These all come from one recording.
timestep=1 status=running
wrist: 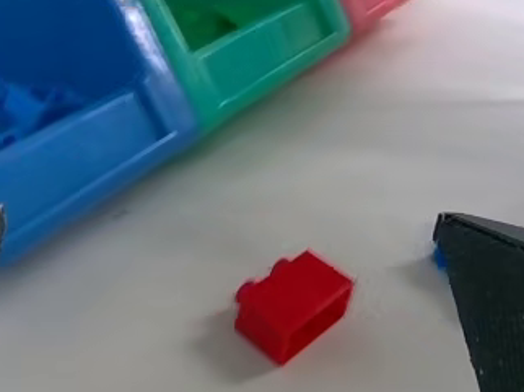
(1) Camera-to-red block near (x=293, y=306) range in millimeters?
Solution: 197
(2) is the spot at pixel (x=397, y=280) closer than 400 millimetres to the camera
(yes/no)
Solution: yes
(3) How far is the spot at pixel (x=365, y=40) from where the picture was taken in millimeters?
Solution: 391
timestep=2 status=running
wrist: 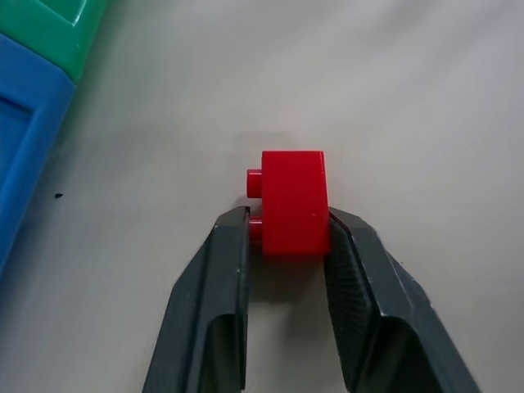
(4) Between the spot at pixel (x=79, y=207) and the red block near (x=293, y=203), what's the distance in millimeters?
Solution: 78
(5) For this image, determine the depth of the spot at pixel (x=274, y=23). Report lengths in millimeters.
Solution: 143
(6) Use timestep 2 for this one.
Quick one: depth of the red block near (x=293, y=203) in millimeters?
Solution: 88
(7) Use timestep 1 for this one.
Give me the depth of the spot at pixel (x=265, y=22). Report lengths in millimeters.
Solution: 285
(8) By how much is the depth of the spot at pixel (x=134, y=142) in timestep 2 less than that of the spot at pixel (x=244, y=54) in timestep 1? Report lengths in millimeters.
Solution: 147
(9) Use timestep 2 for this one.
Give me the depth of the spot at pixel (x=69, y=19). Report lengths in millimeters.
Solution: 108
